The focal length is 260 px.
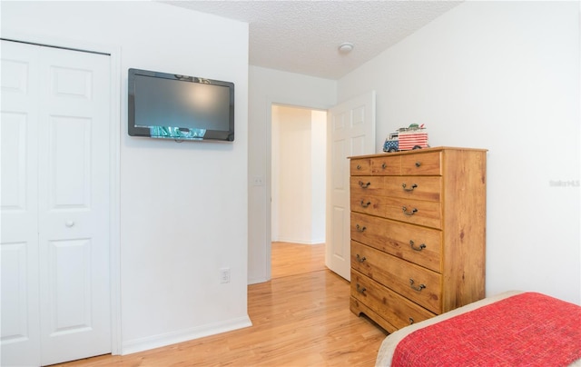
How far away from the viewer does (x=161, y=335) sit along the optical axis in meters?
1.86

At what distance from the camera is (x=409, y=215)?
169cm

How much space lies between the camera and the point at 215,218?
6.61 ft

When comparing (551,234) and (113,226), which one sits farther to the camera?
(113,226)

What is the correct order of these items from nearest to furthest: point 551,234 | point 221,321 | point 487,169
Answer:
point 551,234
point 487,169
point 221,321

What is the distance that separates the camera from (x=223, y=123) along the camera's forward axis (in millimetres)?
1937

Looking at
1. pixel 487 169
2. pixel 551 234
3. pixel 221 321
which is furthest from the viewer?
pixel 221 321

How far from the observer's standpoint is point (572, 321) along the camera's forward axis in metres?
1.03

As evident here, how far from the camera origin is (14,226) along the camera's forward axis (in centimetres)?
157

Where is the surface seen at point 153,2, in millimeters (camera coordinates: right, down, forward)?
(-964, -1278, 1815)

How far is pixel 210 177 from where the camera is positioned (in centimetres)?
199

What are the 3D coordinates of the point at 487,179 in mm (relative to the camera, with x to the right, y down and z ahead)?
(1298, -27, 1691)

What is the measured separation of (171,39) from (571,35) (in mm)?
2406

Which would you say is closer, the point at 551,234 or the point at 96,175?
the point at 551,234

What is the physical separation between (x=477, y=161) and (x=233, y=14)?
2.01 m

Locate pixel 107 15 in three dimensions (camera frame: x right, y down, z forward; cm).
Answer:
(-122, -112, 171)

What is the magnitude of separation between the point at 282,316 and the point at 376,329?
0.77 meters

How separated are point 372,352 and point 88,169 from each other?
2274 millimetres

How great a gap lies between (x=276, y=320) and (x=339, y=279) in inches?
45.3

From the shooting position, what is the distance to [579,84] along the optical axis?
1.30 m

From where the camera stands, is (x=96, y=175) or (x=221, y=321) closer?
(x=96, y=175)

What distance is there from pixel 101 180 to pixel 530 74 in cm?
273

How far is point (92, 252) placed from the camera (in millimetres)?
1727
